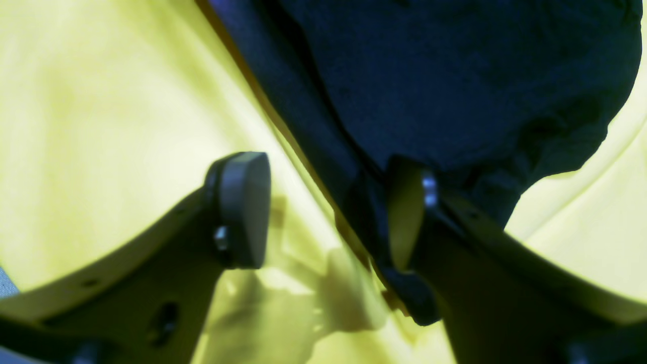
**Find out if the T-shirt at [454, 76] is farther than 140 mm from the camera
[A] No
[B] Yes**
B

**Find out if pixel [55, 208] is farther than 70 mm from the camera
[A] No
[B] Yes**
B

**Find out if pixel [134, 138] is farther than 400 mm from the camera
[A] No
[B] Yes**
A

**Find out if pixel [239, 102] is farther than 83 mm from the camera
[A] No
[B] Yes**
B

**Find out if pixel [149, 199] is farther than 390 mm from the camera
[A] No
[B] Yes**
A

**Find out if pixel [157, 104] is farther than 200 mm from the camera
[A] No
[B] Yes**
A

